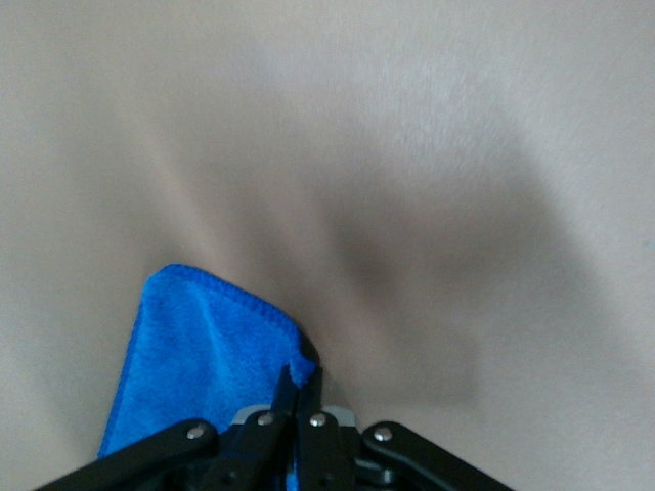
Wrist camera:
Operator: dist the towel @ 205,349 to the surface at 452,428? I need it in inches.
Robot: That's roughly 4.1 in.
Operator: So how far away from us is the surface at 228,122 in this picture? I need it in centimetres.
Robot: The depth is 15.0 cm.
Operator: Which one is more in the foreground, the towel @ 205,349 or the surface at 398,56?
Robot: The surface at 398,56 sits closer.
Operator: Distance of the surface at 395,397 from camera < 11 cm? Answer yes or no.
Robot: no
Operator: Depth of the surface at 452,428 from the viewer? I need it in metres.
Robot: The depth is 0.148 m.
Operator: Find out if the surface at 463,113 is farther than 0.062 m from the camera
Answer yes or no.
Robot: yes
